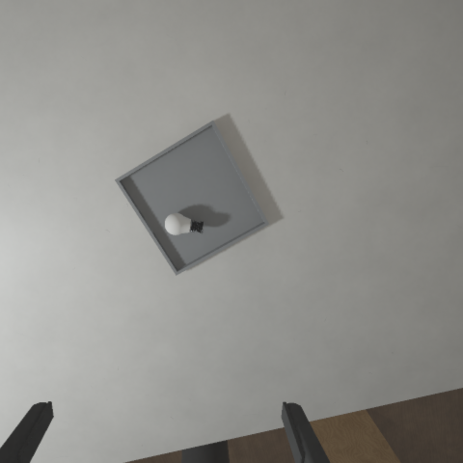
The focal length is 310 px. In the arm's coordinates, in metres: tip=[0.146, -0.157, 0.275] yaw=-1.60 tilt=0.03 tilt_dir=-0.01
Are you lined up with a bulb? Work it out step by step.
Bulb: at (181, 225)
Spot straight below the gripper: (187, 233)
Error right in the image ~ -0.005 m
Error up in the image ~ 0.017 m
Image right, in the arm's axes = (cos(yaw), sin(yaw)) = (cos(-1.60), sin(-1.60)) = (-0.029, -1.000)
Image up, in the arm's axes = (-sin(yaw), cos(yaw)) = (1.000, -0.029)
Move = error right * image right + error up * image up = -0.005 * (-0.029, -1.000) + 0.017 * (1.000, -0.029) = (0.017, 0.005) m
Target = tip + move = (0.146, -0.157) + (0.017, 0.005) = (0.163, -0.152) m
Length of the move = sqrt(0.017**2 + 0.005**2) = 0.018 m
Lined up (within 0.02 m)? 0.018 < 0.02, so yes
